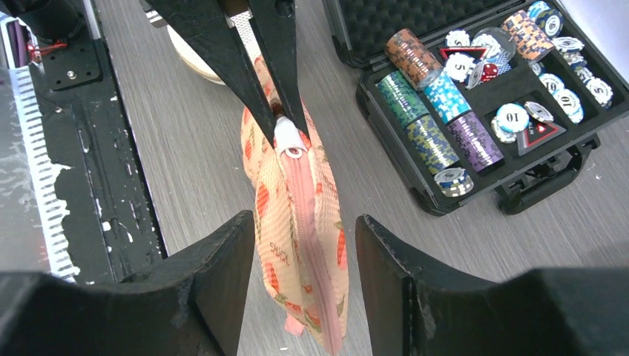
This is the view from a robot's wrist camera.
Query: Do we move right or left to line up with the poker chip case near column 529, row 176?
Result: Right
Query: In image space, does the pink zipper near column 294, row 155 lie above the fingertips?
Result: Yes
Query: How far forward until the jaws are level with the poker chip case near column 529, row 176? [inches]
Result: ~7.4 inches
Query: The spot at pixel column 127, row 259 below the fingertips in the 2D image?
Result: Yes
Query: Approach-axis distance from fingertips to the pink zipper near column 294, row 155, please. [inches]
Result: ~0.9 inches
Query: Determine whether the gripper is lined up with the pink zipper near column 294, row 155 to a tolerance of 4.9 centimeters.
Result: Yes
